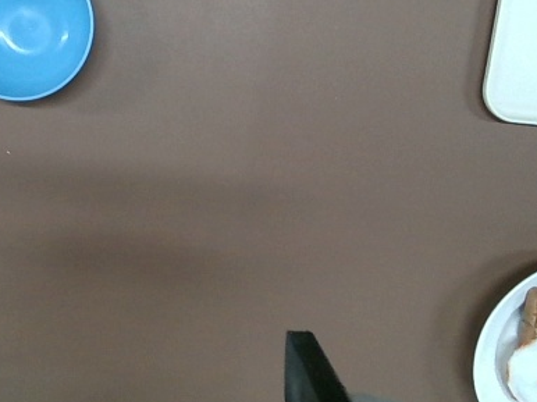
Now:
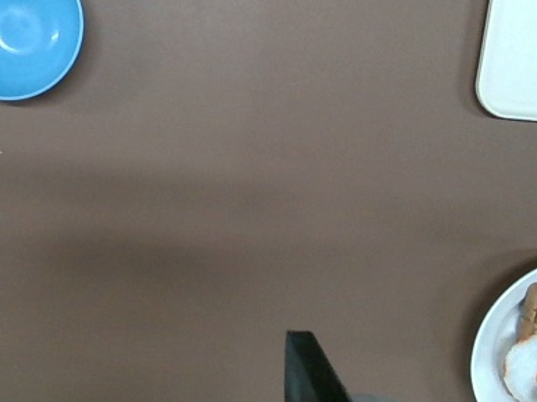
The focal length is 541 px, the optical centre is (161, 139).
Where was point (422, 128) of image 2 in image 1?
[428, 132]
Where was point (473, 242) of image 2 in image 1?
[478, 246]
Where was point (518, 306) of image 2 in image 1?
[518, 310]
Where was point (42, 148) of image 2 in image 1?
[50, 148]
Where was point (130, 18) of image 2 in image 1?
[139, 20]
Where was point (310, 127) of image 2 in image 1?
[318, 129]
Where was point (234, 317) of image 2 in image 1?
[240, 319]
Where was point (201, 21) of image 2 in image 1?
[209, 23]
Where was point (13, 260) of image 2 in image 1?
[20, 260]
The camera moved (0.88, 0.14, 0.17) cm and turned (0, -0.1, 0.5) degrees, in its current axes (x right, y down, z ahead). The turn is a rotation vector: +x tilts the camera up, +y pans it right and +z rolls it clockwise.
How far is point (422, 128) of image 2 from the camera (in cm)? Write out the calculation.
Match in image 1: (428, 132)
Lens distortion: small
Corrected for the turn = (428, 132) rotated by (0, 0.1, -0.5) degrees = (429, 130)
Parallax in x = 429 − 422 = 7 px, too small to triangulate
Depth ≈ 53.8 cm
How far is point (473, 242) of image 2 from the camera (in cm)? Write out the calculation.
Match in image 1: (478, 246)
Lens distortion: small
Corrected for the turn = (478, 246) rotated by (0, 0.1, -0.5) degrees = (480, 243)
Parallax in x = 480 − 473 = 7 px, too small to triangulate
Depth ≈ 55.5 cm
